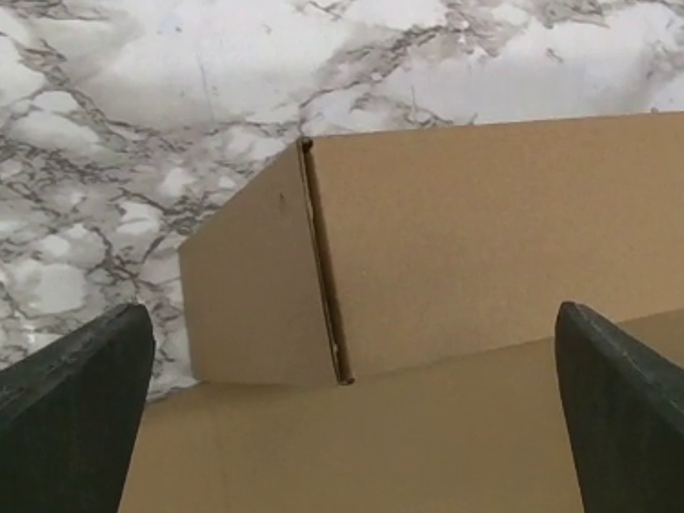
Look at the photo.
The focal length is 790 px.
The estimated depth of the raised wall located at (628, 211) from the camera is 9 inches.
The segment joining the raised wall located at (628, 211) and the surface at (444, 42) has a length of 9 inches.
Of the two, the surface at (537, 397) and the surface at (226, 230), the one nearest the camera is the surface at (226, 230).
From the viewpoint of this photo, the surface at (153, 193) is 14 inches away.
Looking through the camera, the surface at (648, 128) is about 9 inches away.
